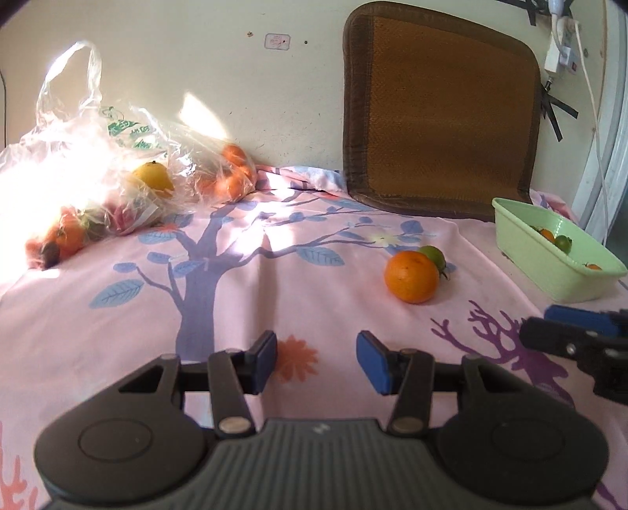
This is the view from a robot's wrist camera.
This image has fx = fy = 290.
<question>What's the spatial distance between the spot at (358, 236) and the spot at (403, 157) in cm? No need to be exact.</question>
<answer>21 centimeters</answer>
<question>Quick one: how much further out is the spot at (182, 46) than the spot at (255, 321) in cm? No need to be exact.</question>
<answer>11 centimeters</answer>
<question>What is the true 3D distance from the spot at (290, 325) to the spot at (193, 111) in cm? No need to be exact.</question>
<answer>35 centimeters</answer>
<question>Which object, the spot at (403, 157) or the spot at (147, 309), has more distance to the camera?</question>
<answer>the spot at (403, 157)</answer>
